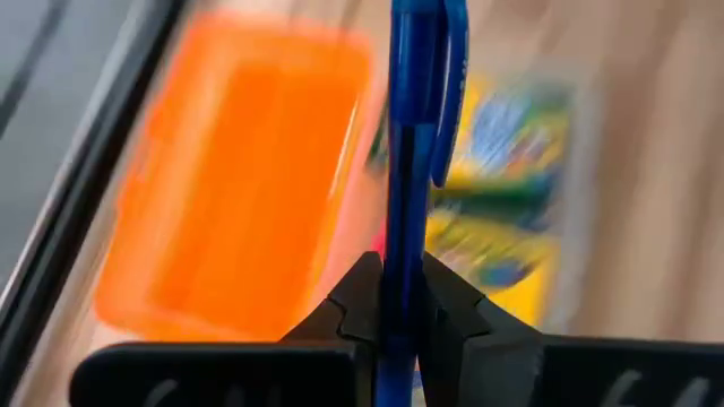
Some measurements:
So which is further, the spot at (274, 198) or the blue pen near (408, 170)?
Answer: The spot at (274, 198).
So which is further, the spot at (329, 244) or the spot at (417, 27)?
Answer: The spot at (329, 244).
So which is further, the spot at (155, 270) or the spot at (413, 126)?
Answer: The spot at (155, 270).
So which is further, the spot at (337, 271) or the spot at (407, 265)?
Answer: The spot at (337, 271).
Checking: how far is the spot at (274, 198) from the blue pen near (408, 170)?
Answer: 18.6 cm.
Measure the spot at (337, 271) to the spot at (407, 265), straight line.
Answer: 15.5 cm.
Find the real distance, not the image one, between the spot at (329, 244) and the spot at (417, 27).
Answer: 18.2 cm.
